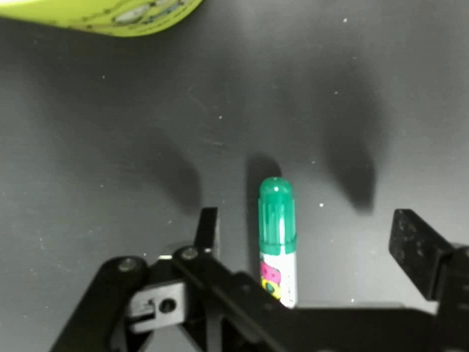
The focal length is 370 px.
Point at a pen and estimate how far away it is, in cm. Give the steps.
Pixel: (276, 220)
Edges: (258, 242), (296, 241)
Apparent size = √((296 - 258)² + (242 - 241)²) = 38 px
Real size ≈ 1.7 cm
Distance from the camera = focal length × real size / apparent size = 370 × 1.7 / 38 = 16.6 cm
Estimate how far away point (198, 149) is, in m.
0.167
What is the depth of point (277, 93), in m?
0.160
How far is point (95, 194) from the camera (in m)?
0.172
